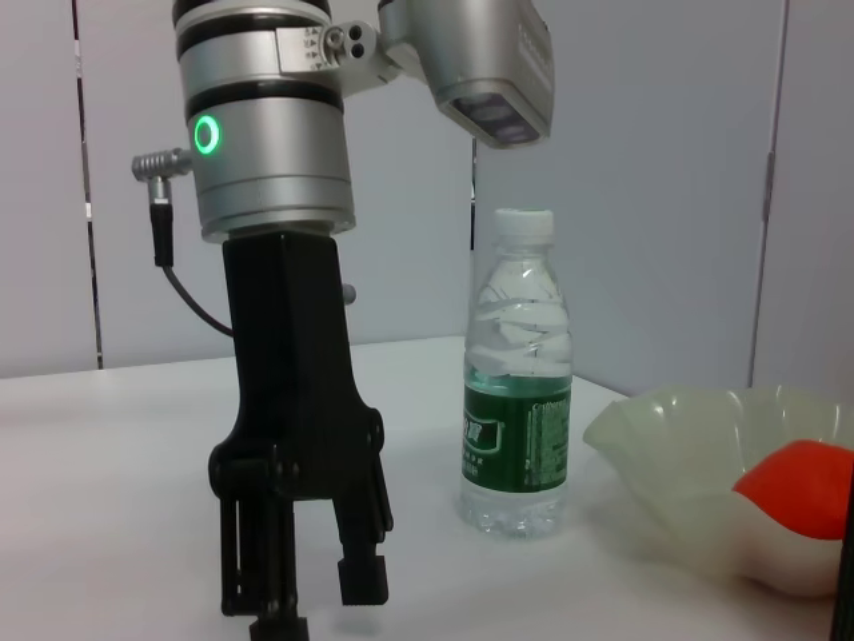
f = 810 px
**how far away is the bottle @ [517, 341] from the translucent plate @ [681, 444]**
Around 16.1 cm.

**Determine the physical width of the bottle.**
Around 5.6 cm.

**So how long's the bottle?**
Around 17.7 cm.

**What distance is the bottle from the camera at?**
Around 41.8 cm.

